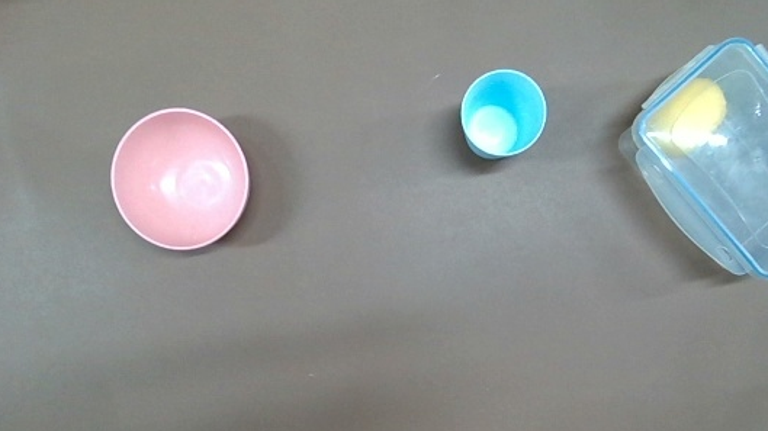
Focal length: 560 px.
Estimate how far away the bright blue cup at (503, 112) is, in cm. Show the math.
Real size: about 8.1 cm
Edges: (461, 123), (545, 102)
Size in pixels = sqrt((545 - 461)^2 + (123 - 102)^2) = 87 px
Depth = focal length * real size / size in pixels = 560 * 8.1 / 87 = 52.1 cm
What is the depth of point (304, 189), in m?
0.587
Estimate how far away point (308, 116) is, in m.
0.579
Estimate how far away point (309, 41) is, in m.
0.572
